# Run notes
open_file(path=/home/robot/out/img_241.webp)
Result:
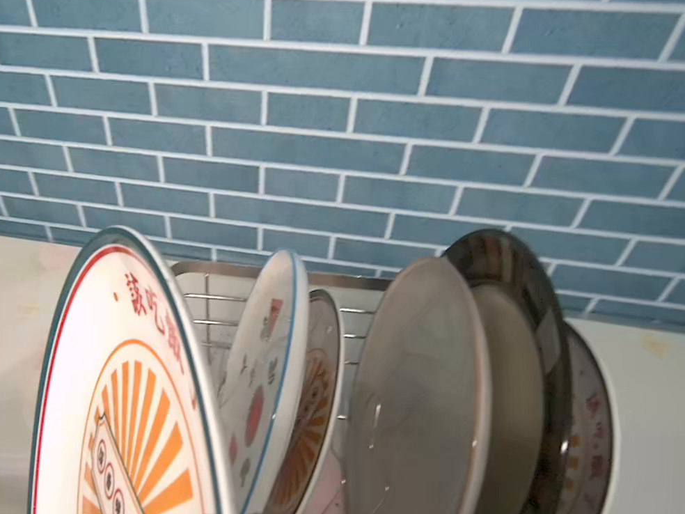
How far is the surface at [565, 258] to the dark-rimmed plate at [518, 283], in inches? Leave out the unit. 14.0
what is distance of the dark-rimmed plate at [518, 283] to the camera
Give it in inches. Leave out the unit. 11.7
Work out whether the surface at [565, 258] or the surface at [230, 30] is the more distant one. surface at [565, 258]
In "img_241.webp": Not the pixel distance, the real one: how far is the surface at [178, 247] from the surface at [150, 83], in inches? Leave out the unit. 8.5
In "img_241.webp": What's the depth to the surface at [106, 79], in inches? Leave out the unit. 19.0
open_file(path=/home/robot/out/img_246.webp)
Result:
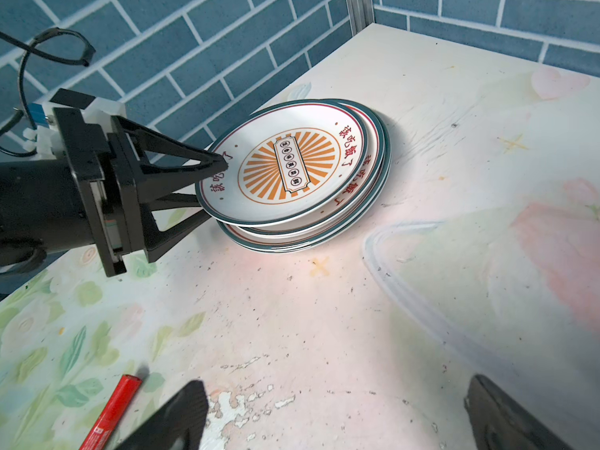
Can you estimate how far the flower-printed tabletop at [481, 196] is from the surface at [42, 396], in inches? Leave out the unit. 18.5
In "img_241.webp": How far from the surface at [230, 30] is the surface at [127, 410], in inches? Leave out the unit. 16.1
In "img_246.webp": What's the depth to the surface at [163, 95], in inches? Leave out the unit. 16.9
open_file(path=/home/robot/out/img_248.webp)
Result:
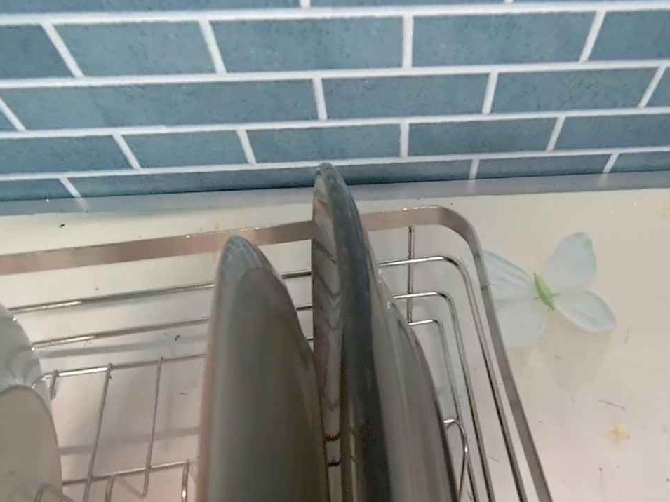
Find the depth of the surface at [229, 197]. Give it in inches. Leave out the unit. 16.5
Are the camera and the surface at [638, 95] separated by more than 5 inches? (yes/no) Yes
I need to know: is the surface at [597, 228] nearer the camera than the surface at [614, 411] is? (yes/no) No
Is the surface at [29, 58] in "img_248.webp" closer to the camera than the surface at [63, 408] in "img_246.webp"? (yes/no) No
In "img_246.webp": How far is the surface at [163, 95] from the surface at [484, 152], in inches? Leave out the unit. 17.1
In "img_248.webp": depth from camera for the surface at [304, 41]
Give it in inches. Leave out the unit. 12.8
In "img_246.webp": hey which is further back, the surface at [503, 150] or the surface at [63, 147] surface at [503, 150]
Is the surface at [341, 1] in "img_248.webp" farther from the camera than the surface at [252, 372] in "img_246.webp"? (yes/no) Yes
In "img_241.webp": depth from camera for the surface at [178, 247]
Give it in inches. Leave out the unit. 24.4
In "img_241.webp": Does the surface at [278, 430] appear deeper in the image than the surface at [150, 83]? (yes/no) No
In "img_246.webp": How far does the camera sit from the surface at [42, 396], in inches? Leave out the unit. 11.7
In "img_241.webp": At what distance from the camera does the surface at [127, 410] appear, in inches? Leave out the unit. 5.7
